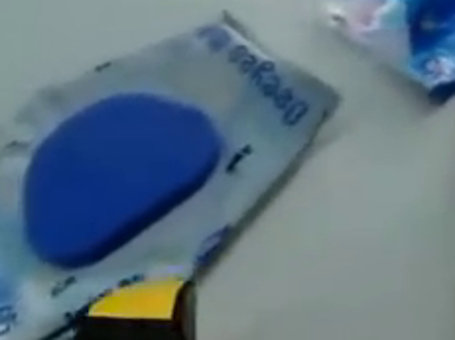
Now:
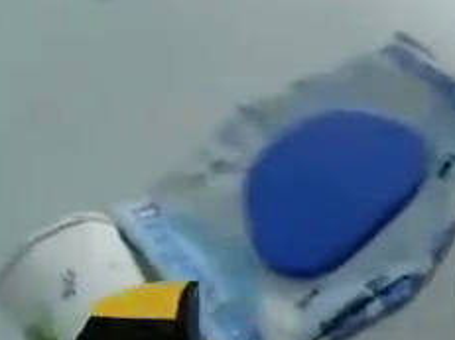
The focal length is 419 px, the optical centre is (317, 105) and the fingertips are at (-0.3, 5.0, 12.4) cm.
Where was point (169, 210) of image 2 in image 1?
out of view
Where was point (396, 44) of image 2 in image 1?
[217, 23]
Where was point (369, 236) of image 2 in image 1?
[137, 230]
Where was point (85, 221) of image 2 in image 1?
out of view
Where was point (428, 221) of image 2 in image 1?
[202, 220]
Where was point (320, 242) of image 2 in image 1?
[86, 230]
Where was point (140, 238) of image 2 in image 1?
out of view
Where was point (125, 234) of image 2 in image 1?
out of view
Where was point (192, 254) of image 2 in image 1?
out of view
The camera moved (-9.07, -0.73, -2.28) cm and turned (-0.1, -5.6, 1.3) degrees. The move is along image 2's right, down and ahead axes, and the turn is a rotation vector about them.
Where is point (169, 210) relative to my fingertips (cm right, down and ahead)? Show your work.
Match in image 1: out of view, so can't triangulate
Depth by eye: about 19.6 cm
Right of the camera: about -7.4 cm
Down from the camera: about 5.3 cm
Offset = (right, down, depth) - fingertips = (-7.4, 5.3, 19.6) - (-0.3, 5.0, 12.4) = (-7.1, 0.3, 7.2) cm
Between the fingers? no
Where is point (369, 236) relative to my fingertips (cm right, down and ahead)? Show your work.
Match in image 1: (137, 230)
Lens distortion: too large to triangulate
Depth by eye: about 20.1 cm
Right of the camera: about 2.6 cm
Down from the camera: about 6.6 cm
Offset = (right, down, depth) - fingertips = (2.6, 6.6, 20.1) - (-0.3, 5.0, 12.4) = (2.9, 1.6, 7.7) cm
Between the fingers? no
